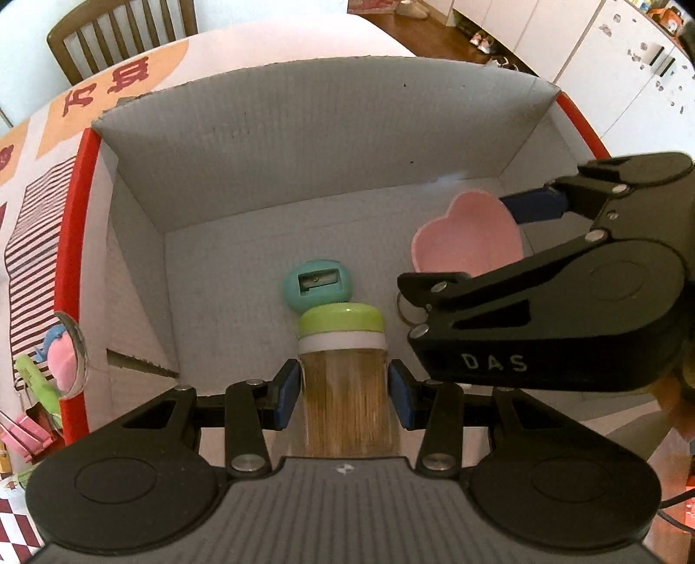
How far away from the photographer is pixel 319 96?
14.4 cm

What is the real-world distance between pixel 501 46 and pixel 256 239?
88.77 inches

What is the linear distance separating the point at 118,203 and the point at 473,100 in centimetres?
20.8

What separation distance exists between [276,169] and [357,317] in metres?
0.104

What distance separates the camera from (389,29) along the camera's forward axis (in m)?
1.642

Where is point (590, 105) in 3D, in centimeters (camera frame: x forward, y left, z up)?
(111.7, -127.7, 95.5)

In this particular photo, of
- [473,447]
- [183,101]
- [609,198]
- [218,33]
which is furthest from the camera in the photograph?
[218,33]

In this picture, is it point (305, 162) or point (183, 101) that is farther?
point (305, 162)

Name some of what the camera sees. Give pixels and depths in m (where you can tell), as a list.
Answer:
- open white cardboard box (303, 143): 0.172 m
- bowl (464, 242): 0.175 m
- small glass dish (72, 355)
- teal pencil sharpener (316, 284): 0.183 m
- green lid (341, 320): 0.146 m

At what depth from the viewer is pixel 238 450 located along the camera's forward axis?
63mm

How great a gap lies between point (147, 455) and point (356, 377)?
94 mm

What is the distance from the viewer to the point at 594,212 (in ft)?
0.382

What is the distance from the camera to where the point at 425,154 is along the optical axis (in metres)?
0.204

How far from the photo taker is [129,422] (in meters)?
0.067

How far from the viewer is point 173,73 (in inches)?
10.68

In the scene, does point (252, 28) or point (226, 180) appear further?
point (252, 28)

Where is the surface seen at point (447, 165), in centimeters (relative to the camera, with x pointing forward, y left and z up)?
(22.1, -7.7, 9.2)

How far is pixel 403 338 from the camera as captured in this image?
0.644 ft
